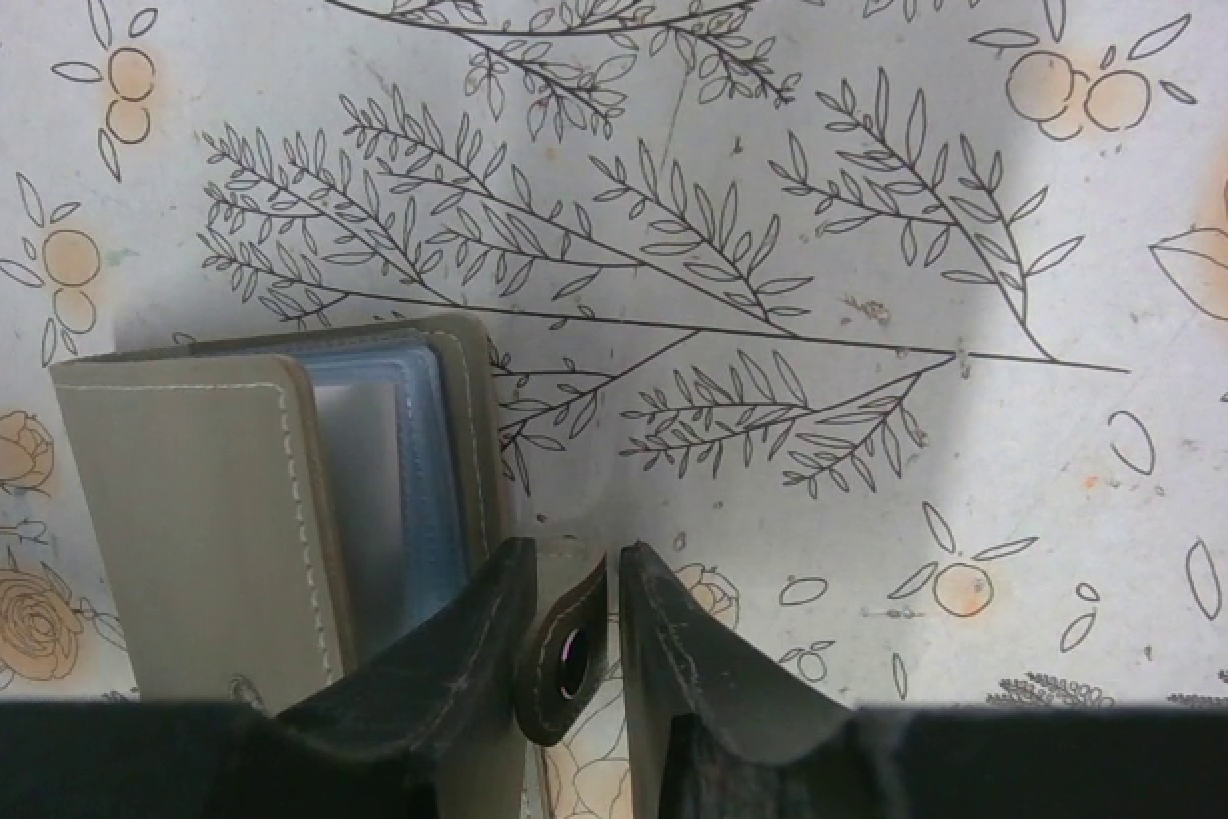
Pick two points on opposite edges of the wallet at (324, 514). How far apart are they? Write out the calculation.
Actual size ≈ 7.2 cm
Endpoints: (101, 544), (503, 491)
Size in the image = sqrt((503 - 101)^2 + (544 - 491)^2) = 405 px
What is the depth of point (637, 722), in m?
0.12
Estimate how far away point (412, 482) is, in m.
0.13
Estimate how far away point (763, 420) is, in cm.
14.1
